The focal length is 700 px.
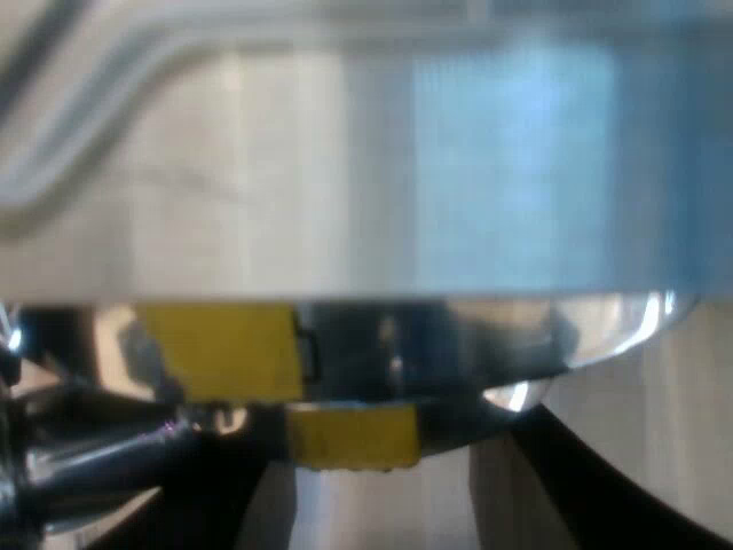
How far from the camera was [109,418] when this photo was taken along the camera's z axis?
0.391 ft

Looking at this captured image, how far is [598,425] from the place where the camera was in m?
0.177

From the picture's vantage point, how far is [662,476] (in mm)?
184

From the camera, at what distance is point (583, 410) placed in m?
0.174

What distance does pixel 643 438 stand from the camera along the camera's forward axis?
0.181 metres

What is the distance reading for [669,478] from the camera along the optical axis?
0.606ft

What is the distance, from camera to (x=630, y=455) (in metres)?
0.182

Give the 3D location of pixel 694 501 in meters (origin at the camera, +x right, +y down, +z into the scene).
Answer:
(0.084, 0.057, 0.187)

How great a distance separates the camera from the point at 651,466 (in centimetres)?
18.3

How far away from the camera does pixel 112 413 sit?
11.9 centimetres
